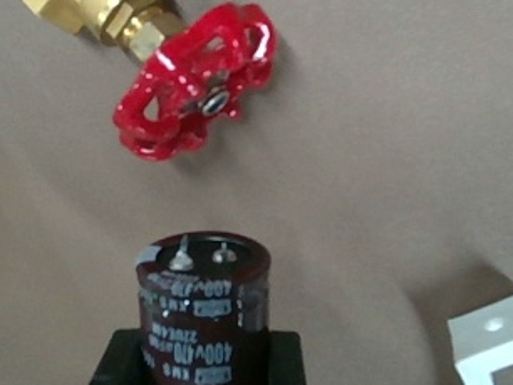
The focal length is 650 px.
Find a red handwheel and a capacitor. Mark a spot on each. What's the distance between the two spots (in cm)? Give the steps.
Red handwheel: at (193, 81), depth ≈ 15.9 cm
Capacitor: at (203, 280), depth ≈ 13.5 cm
Offset in the image plane ≈ 4.4 cm
Depth offset = 15.9 - 13.5 = 2.4 cm
Distance = sqrt(offset in the image plane^2 + depth offset^2) = sqrt(4.4^2 + 2.4^2) = 5.0 cm
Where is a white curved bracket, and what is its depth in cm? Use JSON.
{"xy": [498, 335], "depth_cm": 18.5}
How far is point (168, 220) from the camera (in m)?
0.215
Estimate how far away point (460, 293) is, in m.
0.205
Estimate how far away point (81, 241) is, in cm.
22.2
